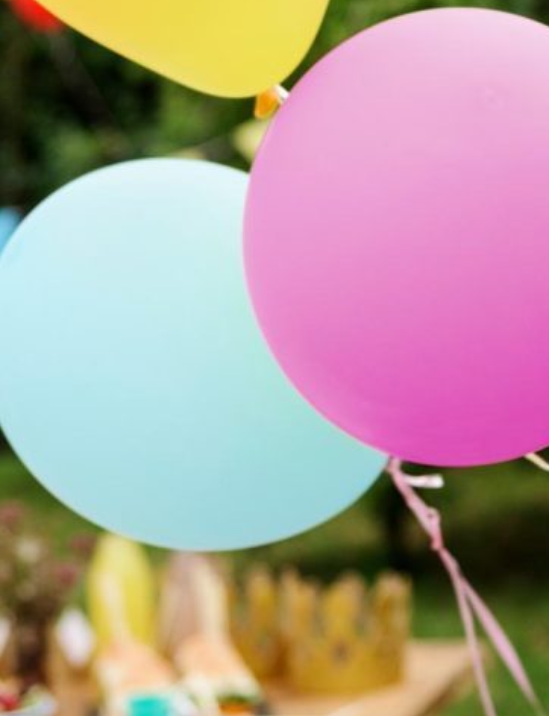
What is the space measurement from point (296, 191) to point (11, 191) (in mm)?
10864

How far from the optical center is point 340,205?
1476 millimetres

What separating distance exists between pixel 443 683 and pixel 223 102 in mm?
4701

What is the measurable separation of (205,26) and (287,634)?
6.48ft

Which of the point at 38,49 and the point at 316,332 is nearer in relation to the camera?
the point at 316,332

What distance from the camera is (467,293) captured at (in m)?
1.46

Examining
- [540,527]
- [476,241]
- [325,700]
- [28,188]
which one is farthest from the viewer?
[28,188]

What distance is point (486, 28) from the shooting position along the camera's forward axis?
59.1 inches

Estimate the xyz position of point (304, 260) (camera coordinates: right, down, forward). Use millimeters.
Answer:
(24, -80, 1494)

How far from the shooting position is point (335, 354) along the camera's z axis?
150 cm

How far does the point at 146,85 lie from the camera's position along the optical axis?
39.2 feet

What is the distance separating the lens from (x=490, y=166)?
4.77 feet

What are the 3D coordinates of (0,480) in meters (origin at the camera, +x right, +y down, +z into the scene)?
(-1.66, 0.74, 11.20)

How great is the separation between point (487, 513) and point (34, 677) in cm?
618

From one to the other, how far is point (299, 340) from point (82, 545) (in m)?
1.97

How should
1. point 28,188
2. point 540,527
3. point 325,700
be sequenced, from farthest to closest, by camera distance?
point 28,188 → point 540,527 → point 325,700

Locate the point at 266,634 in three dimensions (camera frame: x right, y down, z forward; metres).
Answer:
(-0.02, 0.50, 3.36)

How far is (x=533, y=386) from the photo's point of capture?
1512 mm

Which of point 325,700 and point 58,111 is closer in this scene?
point 325,700

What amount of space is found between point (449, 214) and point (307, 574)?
266 inches

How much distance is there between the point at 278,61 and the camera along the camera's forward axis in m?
1.61

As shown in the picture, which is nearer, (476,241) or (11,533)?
(476,241)

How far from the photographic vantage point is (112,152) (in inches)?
373
